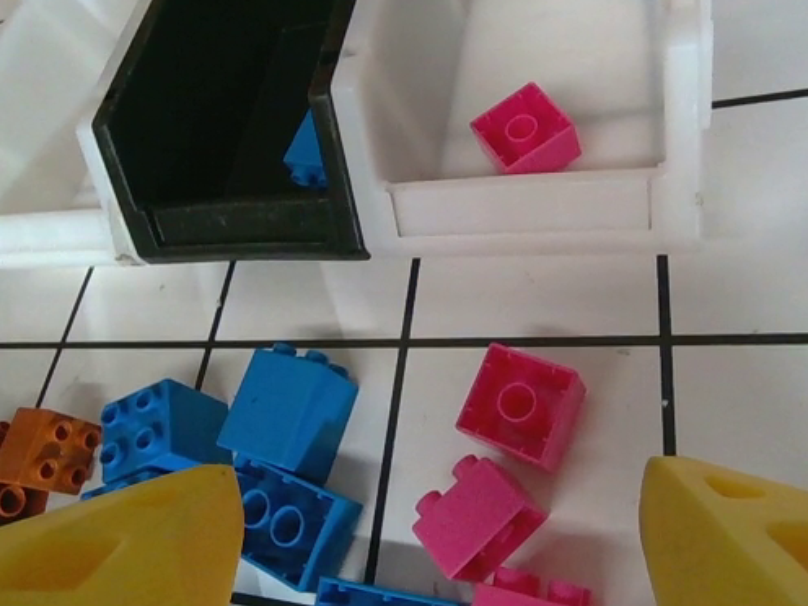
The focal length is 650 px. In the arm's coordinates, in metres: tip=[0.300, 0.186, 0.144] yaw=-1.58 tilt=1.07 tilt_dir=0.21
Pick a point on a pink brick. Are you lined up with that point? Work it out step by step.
Pink brick: at (473, 525)
Going straight down, the gripper lands at: (596, 584)
Offset right in the picture ≈ -0.028 m
Offset up in the picture ≈ 0.015 m
Picture right, in the arm's axes = (cos(yaw), sin(yaw)) = (cos(-1.58), sin(-1.58)) = (-0.009, -1.000)
Picture up, in the arm's axes = (-sin(yaw), cos(yaw)) = (1.000, -0.009)
Move = offset right * picture right + offset up * picture up = -0.028 * (-0.009, -1.000) + 0.015 * (1.000, -0.009) = (0.015, 0.028) m
Goal = tip + move = (0.300, 0.186) + (0.015, 0.028) = (0.315, 0.214) m
Length of the move = sqrt(0.015^2 + 0.028^2) = 0.032 m
Lined up (within 0.02 m)? 0.032 >= 0.02, so no
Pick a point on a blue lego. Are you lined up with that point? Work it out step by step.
Blue lego: at (295, 399)
Going straight down, the gripper lands at: (596, 584)
Offset right in the picture ≈ -0.092 m
Offset up in the picture ≈ 0.061 m
Picture right, in the arm's axes = (cos(yaw), sin(yaw)) = (cos(-1.58), sin(-1.58)) = (-0.009, -1.000)
Picture up, in the arm's axes = (-sin(yaw), cos(yaw)) = (1.000, -0.009)
Move = offset right * picture right + offset up * picture up = -0.092 * (-0.009, -1.000) + 0.061 * (1.000, -0.009) = (0.062, 0.091) m
Goal = tip + move = (0.300, 0.186) + (0.062, 0.091) = (0.362, 0.277) m
Length of the move = sqrt(0.062^2 + 0.091^2) = 0.110 m
Lined up (within 0.02 m)? 0.110 >= 0.02, so no
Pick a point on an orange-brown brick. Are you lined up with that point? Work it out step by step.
Orange-brown brick: at (44, 455)
Going straight down, the gripper lands at: (596, 584)
Offset right in the picture ≈ -0.221 m
Offset up in the picture ≈ 0.056 m
Picture right, in the arm's axes = (cos(yaw), sin(yaw)) = (cos(-1.58), sin(-1.58)) = (-0.009, -1.000)
Picture up, in the arm's axes = (-sin(yaw), cos(yaw)) = (1.000, -0.009)
Move = offset right * picture right + offset up * picture up = -0.221 * (-0.009, -1.000) + 0.056 * (1.000, -0.009) = (0.058, 0.220) m
Goal = tip + move = (0.300, 0.186) + (0.058, 0.220) = (0.358, 0.406) m
Length of the move = sqrt(0.058^2 + 0.220^2) = 0.228 m
Lined up (within 0.02 m)? 0.228 >= 0.02, so no
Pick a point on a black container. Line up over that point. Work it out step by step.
Black container: at (237, 41)
Going straight down, the gripper lands at: (596, 584)
Offset right in the picture ≈ -0.144 m
Offset up in the picture ≈ 0.266 m
Picture right, in the arm's axes = (cos(yaw), sin(yaw)) = (cos(-1.58), sin(-1.58)) = (-0.009, -1.000)
Picture up, in the arm's axes = (-sin(yaw), cos(yaw)) = (1.000, -0.009)
Move = offset right * picture right + offset up * picture up = -0.144 * (-0.009, -1.000) + 0.266 * (1.000, -0.009) = (0.267, 0.142) m
Goal = tip + move = (0.300, 0.186) + (0.267, 0.142) = (0.567, 0.328) m
Length of the move = sqrt(0.267^2 + 0.142^2) = 0.302 m
Lined up before the move (within 0.02 m)? 0.302 >= 0.02, so no
